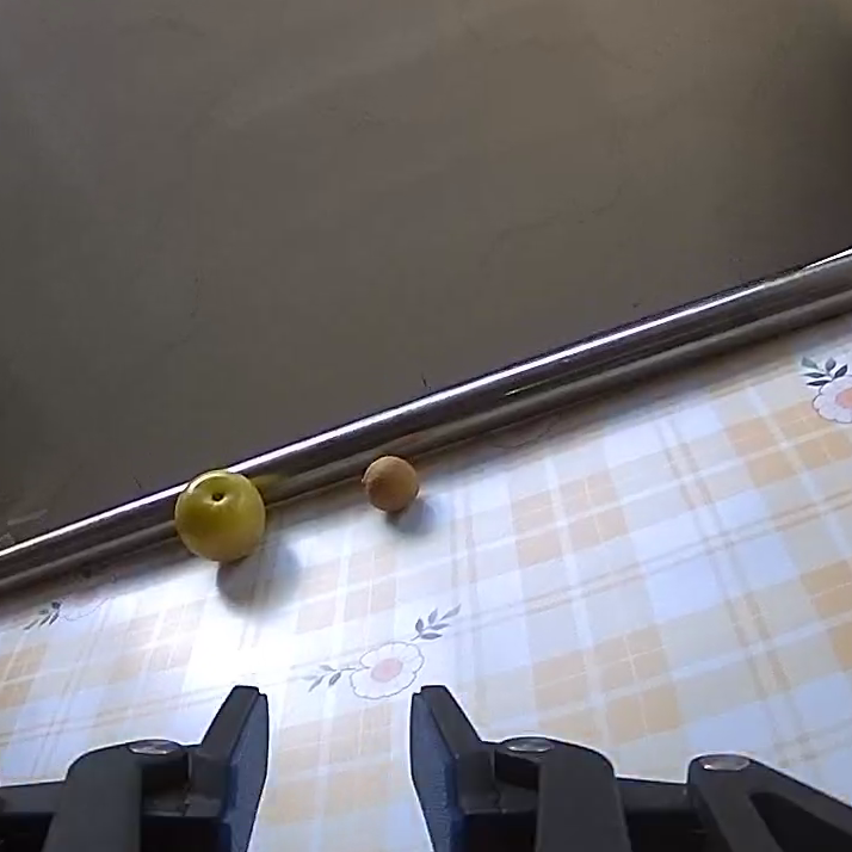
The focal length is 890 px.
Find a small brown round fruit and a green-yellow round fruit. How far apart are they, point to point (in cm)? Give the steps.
Small brown round fruit: pixel (391, 482), depth ≈ 43.2 cm
Green-yellow round fruit: pixel (218, 510), depth ≈ 44.8 cm
Gap across the image ≈ 8.7 cm
Depth gap = 44.8 − 43.2 = 1.6 cm
Total distance = √(gap across the image² + depth gap²) = √(8.7² + 1.6²) = 8.8 cm
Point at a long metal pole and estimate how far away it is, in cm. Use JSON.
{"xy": [796, 300], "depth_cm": 39.9}
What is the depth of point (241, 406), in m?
1.610
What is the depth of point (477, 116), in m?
1.284
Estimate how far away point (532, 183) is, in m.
1.336
